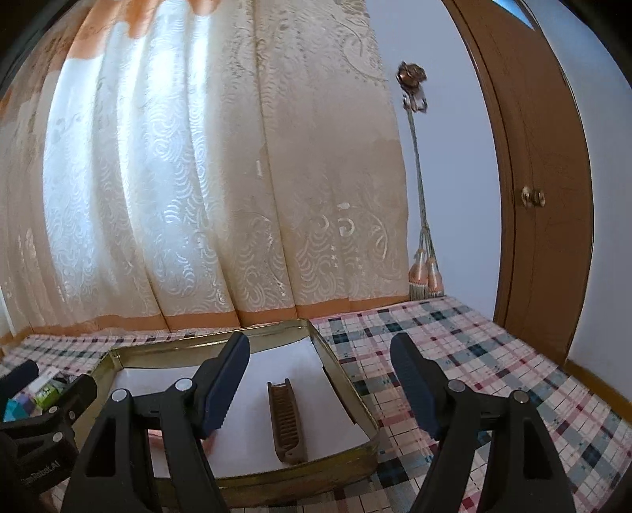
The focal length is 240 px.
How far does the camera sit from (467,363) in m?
0.236

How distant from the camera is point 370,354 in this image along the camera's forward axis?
291 mm

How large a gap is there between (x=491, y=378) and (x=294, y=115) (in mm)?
422

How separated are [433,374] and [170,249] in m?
0.388

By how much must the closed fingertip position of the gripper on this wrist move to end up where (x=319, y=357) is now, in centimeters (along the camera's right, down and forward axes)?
(-0.1, 6.5, 14.7)

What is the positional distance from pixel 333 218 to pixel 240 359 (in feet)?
0.936

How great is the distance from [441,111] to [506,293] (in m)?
0.511

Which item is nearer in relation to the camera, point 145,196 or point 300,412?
point 300,412

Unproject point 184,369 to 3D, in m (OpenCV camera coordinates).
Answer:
(-0.174, 0.127, 0.261)

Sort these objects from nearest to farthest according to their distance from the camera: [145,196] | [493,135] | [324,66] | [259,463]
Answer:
[259,463], [324,66], [145,196], [493,135]

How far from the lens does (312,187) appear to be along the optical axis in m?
0.333

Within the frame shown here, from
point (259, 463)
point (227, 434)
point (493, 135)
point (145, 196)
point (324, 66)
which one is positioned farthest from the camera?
point (493, 135)

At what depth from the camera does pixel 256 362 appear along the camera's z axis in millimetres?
277

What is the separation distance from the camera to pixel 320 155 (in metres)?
0.319

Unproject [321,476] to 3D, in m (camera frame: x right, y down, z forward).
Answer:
(0.002, 0.128, 0.112)

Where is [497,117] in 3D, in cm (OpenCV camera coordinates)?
(47.1, -40.8, 40.7)

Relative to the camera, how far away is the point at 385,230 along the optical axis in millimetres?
373

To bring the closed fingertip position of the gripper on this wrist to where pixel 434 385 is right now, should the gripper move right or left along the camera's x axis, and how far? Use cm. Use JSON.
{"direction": "right", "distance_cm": 3.8}

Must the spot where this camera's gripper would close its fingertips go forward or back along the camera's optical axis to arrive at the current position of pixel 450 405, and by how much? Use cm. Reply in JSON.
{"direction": "back", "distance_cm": 6.7}

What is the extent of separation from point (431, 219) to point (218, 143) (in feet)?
1.344

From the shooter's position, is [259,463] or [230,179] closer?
[259,463]

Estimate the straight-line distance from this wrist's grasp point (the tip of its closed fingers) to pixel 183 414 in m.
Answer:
0.085

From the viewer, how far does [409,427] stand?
0.171 m

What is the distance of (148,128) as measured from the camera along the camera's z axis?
0.862 feet

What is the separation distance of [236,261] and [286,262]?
8.0 cm

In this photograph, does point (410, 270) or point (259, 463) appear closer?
point (259, 463)

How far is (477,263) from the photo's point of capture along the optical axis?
49.6 centimetres
